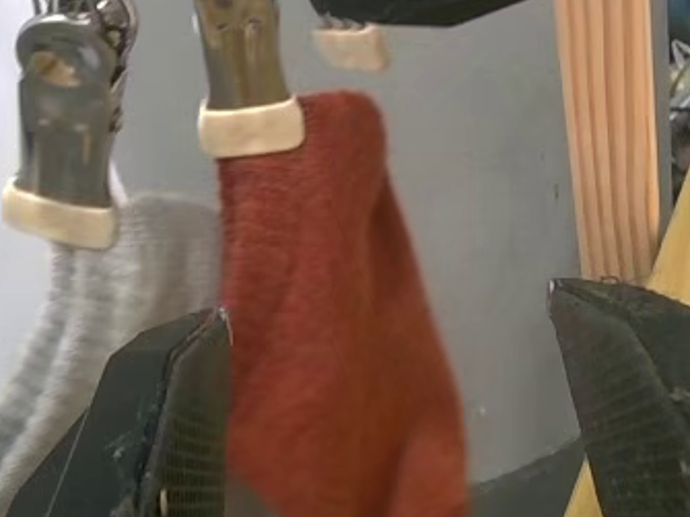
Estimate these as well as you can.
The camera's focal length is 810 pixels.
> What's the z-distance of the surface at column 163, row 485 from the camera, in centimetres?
7.0 cm, roughly.
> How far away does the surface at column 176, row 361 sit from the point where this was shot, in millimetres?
That's 82 mm.
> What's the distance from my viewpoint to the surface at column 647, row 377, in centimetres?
It's roughly 7.6 cm from the lens.
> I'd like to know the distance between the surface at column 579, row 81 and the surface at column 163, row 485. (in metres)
Roughly 0.379 m in a straight line.
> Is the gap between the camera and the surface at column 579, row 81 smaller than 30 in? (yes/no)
Yes.
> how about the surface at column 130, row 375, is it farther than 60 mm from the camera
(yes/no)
Yes.
